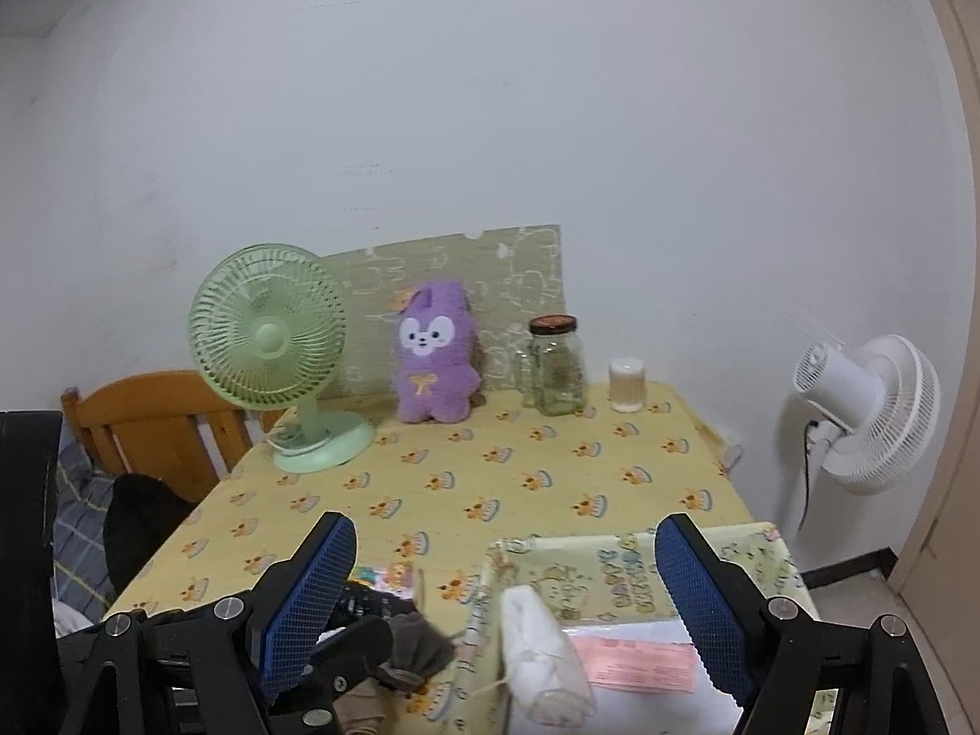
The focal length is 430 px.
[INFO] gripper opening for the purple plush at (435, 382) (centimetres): 11.8
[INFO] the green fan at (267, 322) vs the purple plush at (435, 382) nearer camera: green fan
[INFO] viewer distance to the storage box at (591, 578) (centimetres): 26.9
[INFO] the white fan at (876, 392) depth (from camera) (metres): 0.512
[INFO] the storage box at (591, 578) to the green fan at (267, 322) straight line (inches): 17.3
